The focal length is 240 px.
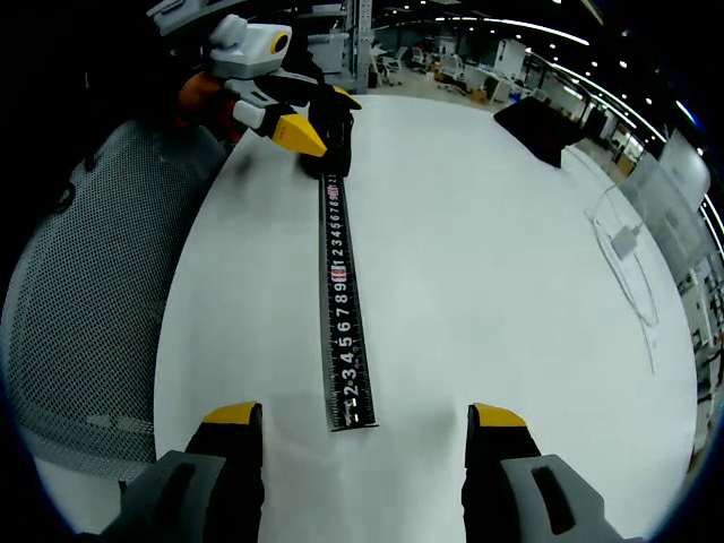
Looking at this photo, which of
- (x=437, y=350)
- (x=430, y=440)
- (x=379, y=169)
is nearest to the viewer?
(x=430, y=440)

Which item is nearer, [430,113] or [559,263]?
[559,263]

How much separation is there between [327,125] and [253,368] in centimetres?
23.4

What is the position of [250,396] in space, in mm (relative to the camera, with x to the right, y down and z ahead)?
(-74, 70, 131)

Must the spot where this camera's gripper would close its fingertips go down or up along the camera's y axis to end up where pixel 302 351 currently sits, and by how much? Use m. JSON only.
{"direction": "up", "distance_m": 0.020}

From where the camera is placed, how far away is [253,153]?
0.916 feet

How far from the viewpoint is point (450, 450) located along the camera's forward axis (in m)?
0.12

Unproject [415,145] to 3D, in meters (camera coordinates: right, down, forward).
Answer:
(0.073, -0.203, 0.293)

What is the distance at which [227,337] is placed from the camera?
0.15m

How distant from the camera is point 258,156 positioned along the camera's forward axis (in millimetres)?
272

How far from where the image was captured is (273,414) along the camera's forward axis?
0.417 ft

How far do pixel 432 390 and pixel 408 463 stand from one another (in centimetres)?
5.0

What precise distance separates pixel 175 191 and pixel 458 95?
156.72 inches

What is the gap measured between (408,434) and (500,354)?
8.8 centimetres

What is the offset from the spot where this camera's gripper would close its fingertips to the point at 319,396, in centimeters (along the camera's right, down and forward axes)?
(-3.2, 0.5, 1.0)

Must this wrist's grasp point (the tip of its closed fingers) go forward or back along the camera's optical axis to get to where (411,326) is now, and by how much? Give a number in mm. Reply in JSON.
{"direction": "forward", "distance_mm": 36}

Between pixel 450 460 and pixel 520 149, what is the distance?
1.716ft

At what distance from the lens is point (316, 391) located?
137 mm

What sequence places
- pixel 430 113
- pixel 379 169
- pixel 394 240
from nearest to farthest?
pixel 394 240 → pixel 379 169 → pixel 430 113

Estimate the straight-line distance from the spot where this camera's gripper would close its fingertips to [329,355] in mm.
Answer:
36

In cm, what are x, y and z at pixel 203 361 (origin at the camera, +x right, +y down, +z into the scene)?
(-11.6, 5.3, 13.9)

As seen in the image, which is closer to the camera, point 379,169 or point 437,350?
point 437,350

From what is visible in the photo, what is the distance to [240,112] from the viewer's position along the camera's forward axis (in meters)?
0.14

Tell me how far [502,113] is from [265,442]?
750mm

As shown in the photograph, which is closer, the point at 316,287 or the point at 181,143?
the point at 316,287

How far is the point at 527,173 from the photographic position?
0.971 ft

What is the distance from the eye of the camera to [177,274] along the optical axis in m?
0.17
